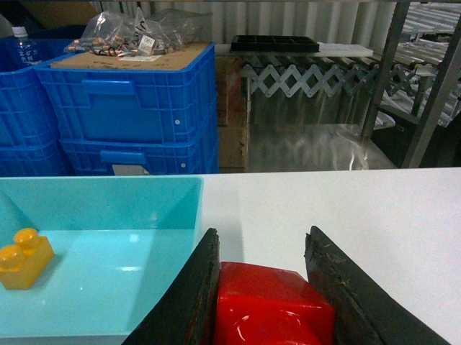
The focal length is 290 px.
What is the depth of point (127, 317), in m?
0.35
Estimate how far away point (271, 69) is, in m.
1.42
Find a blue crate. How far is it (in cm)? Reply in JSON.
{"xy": [149, 107], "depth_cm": 59.8}
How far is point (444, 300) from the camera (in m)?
0.38
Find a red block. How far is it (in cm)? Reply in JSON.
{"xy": [268, 305], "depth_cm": 7.5}
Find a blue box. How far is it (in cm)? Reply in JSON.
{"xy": [122, 233], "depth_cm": 46.2}
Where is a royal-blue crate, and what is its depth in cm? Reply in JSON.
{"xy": [47, 159], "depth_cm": 64.4}
